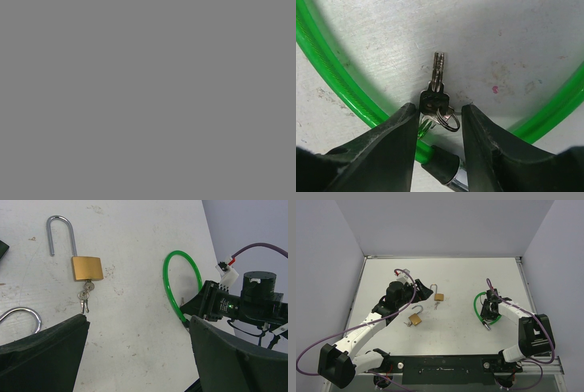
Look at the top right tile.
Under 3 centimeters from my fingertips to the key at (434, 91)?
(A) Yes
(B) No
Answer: A
